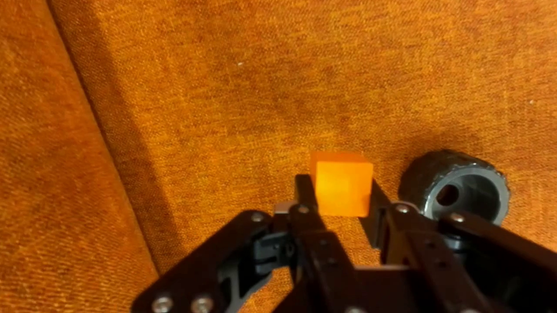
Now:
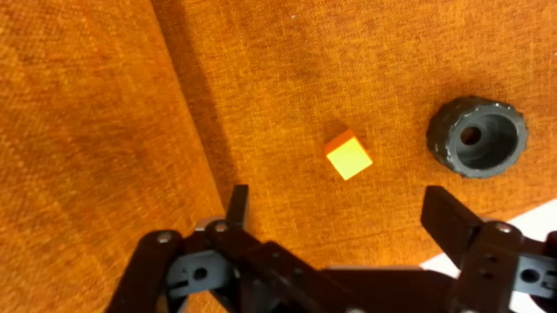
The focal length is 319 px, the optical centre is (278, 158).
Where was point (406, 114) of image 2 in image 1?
[375, 171]
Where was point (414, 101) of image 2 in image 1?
[382, 156]
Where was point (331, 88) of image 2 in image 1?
[288, 143]
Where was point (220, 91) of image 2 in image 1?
[158, 148]
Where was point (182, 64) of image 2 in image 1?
[111, 118]
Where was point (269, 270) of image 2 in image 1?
on the gripper
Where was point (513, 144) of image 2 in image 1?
[496, 206]
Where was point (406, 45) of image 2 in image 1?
[370, 94]
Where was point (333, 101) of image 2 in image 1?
[292, 158]
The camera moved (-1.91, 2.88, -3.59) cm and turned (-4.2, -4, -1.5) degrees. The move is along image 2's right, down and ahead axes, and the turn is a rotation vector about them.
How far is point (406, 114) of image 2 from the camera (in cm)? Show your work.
Match in image 1: (375, 171)
Lens distortion: small
Corrected for the turn = (375, 171) rotated by (4.2, 4, 1.5) degrees = (400, 151)
Shift in y = 151 − 114 = 37 px
Pixels from centre = 151 − 158 = -7 px
Depth = (focal length × move down − pixels from centre × move ahead) ÷ shift = (319 × 2.88 − (-7) × (-3.59)) ÷ 37 = (918.72 − 25.13) ÷ 37 = 893.59 ÷ 37 = 24.2 cm
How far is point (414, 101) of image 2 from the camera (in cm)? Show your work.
Match in image 1: (382, 156)
Lens distortion: small
Corrected for the turn = (382, 156) rotated by (4.2, 4, 1.5) degrees = (408, 135)
Shift in y = 135 − 101 = 34 px
Pixels from centre = 135 − 158 = -23 px
Depth = (focal length × move down − pixels from centre × move ahead) ÷ shift = (319 × 2.88 − (-23) × (-3.59)) ÷ 34 = (918.72 − 82.57) ÷ 34 = 836.15 ÷ 34 = 24.6 cm
